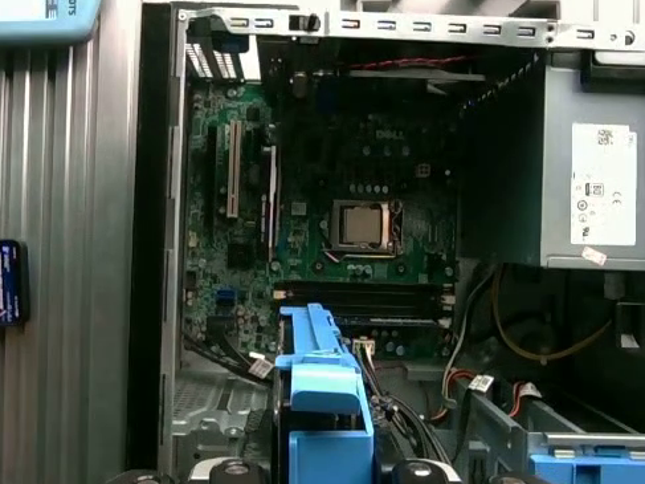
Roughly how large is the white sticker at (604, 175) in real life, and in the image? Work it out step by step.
Real size ≈ 7.7 cm
Edge pixels: (604, 125), (604, 244)
Size in the image = 244 − 125 = 119 px
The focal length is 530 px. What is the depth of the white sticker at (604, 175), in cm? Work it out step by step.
Distance = focal length × real size ÷ size in the image = 530 × 7.7 ÷ 119 = 34.3 cm
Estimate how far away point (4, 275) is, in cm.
47.1
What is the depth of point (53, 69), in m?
0.492
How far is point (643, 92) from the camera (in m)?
0.336
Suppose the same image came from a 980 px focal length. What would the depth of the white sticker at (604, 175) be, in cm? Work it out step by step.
Distance = focal length × real size ÷ size in the image = 980 × 7.7 ÷ 119 = 63.4 cm
